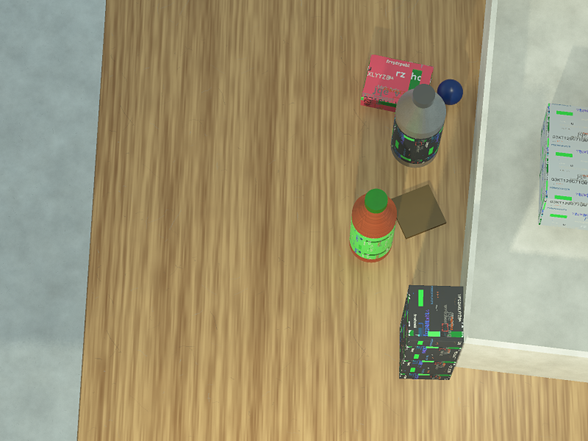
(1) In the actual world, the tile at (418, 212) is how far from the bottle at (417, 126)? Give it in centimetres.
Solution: 15
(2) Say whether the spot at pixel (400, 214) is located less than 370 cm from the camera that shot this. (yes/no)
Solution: yes
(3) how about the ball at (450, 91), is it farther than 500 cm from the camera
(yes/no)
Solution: no
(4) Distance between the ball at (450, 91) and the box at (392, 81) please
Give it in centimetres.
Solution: 8
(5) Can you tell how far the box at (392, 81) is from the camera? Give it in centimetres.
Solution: 221
